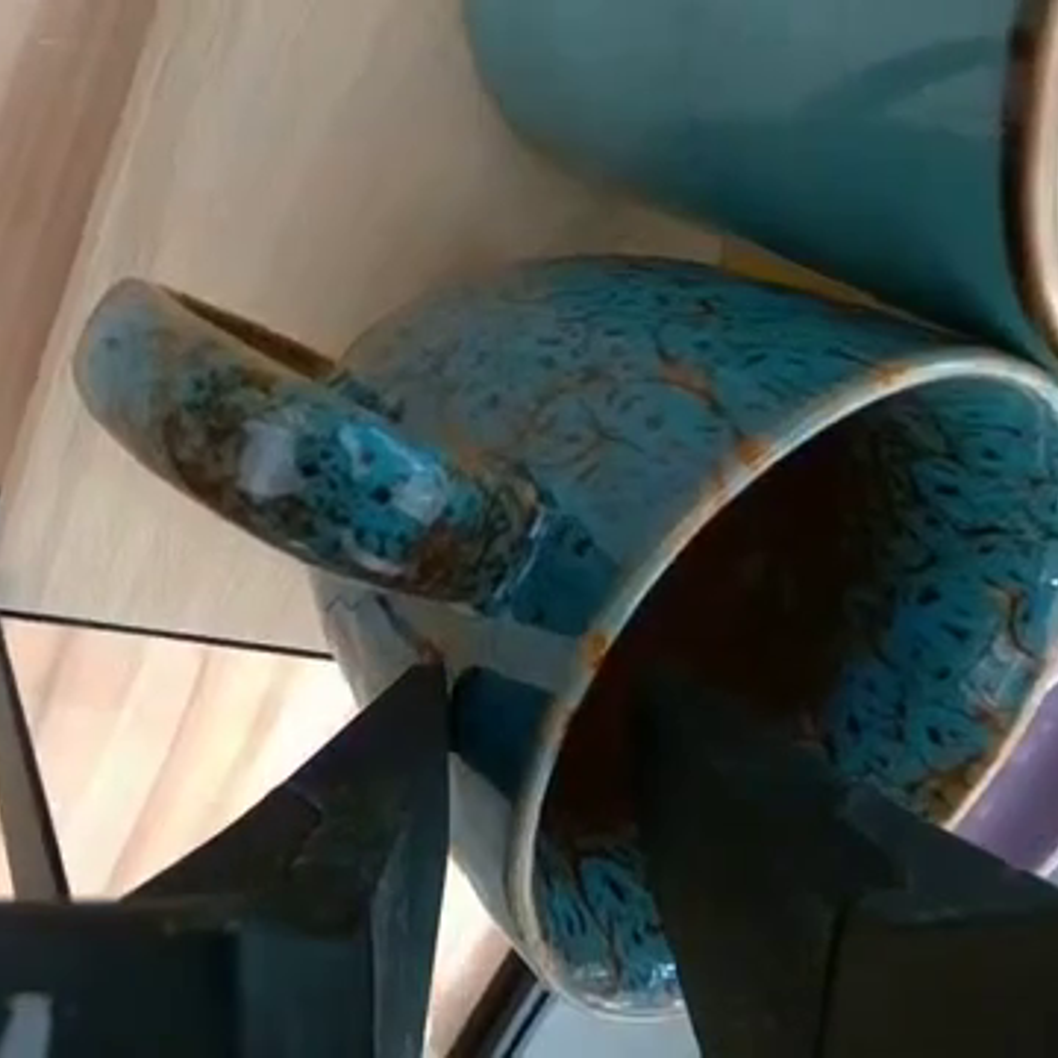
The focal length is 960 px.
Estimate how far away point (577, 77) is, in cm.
15.1
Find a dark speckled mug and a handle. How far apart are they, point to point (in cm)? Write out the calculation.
Dark speckled mug: at (636, 468), depth ~ 10.0 cm
Handle: at (207, 392), depth ~ 8.6 cm
Gap across the image ~ 4.2 cm
Depth gap = 10.0 - 8.6 = 1.4 cm
Total distance = sqrt(gap across the image**2 + depth gap**2) = sqrt(4.2**2 + 1.4**2) = 4.4 cm
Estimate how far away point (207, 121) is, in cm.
16.2
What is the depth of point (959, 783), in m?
0.144
